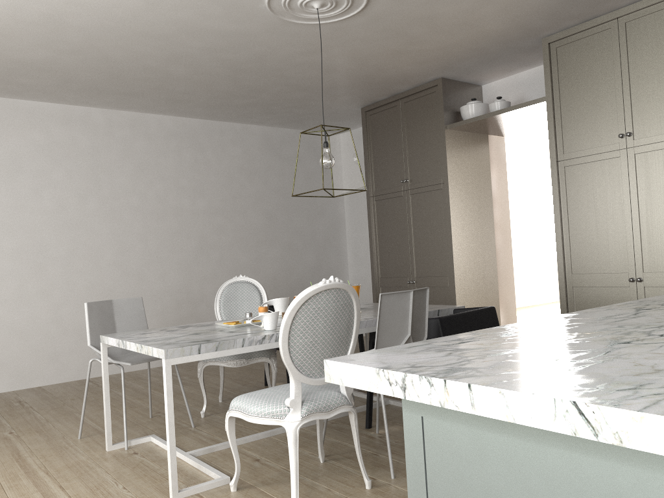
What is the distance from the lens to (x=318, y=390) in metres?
2.24

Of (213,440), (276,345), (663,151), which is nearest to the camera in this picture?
(276,345)

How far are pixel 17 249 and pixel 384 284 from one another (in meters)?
3.20

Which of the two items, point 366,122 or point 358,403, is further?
point 366,122

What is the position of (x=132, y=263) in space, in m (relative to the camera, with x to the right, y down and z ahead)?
(-1.82, 0.13, 5.24)

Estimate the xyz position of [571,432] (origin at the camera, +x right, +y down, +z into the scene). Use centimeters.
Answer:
(25, 19, 61)

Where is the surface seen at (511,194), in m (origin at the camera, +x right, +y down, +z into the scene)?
(2.74, -0.84, 8.79)

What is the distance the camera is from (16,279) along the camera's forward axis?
15.3 ft

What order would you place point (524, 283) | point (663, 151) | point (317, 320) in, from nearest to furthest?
point (317, 320), point (663, 151), point (524, 283)

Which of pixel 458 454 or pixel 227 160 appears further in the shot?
pixel 227 160

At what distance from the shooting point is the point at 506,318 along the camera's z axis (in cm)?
529

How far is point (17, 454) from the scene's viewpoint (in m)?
2.92

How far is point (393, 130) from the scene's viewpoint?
5360 mm

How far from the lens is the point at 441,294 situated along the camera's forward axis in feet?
16.3

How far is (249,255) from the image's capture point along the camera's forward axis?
19.6 feet

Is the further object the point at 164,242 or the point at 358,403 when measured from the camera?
the point at 164,242

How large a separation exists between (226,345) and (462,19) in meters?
2.60

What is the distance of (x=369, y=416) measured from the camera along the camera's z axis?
2.99 metres

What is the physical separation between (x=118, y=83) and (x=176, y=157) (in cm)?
113

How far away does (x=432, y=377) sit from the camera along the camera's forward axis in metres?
0.77

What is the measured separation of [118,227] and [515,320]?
12.3 ft

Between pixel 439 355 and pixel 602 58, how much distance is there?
357cm

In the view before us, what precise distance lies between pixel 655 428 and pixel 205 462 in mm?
2407
